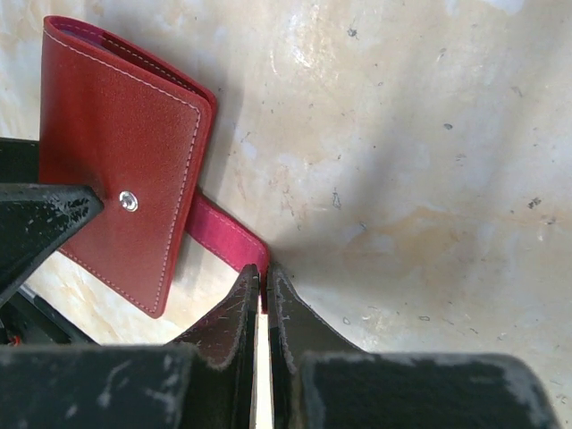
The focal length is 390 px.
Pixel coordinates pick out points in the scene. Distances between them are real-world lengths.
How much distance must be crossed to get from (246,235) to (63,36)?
94 millimetres

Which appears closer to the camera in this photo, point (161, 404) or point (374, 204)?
point (161, 404)

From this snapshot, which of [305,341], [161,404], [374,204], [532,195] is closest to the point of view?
[161,404]

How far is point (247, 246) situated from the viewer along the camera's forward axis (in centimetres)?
15.1

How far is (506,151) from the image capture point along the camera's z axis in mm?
97

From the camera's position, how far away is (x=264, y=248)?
0.487ft

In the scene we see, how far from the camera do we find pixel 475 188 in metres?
0.103

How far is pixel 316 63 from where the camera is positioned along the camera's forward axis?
0.114 meters

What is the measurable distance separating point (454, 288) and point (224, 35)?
0.354 feet

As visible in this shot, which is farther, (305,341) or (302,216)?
(302,216)

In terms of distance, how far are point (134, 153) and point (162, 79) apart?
0.030 m

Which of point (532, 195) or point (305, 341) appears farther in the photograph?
point (532, 195)

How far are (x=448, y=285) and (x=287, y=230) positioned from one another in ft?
0.185

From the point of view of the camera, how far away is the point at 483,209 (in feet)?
0.342

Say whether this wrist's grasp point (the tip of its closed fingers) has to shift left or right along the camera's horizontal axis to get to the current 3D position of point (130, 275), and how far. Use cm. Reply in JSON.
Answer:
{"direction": "left", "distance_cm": 6.2}

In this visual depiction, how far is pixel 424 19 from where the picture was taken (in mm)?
96

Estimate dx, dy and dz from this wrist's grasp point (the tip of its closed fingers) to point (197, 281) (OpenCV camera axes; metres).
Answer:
(-0.034, 0.010, 0.033)

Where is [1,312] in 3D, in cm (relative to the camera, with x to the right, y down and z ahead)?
(-23.5, 8.1, 30.9)

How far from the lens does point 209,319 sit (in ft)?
0.296

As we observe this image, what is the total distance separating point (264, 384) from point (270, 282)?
0.099ft

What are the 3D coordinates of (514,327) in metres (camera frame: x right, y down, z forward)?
(0.065, 0.032, 0.111)

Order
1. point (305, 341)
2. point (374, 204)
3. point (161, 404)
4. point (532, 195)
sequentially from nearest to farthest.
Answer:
point (161, 404) < point (305, 341) < point (532, 195) < point (374, 204)

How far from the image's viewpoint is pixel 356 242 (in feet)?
0.421

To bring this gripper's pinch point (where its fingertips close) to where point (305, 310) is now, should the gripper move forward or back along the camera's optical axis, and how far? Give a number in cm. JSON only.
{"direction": "back", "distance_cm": 5.3}

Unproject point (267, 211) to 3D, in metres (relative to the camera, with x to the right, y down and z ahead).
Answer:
(-0.007, -0.001, 0.143)

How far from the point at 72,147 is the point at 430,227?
0.439 ft

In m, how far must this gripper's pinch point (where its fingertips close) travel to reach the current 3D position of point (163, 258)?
0.043
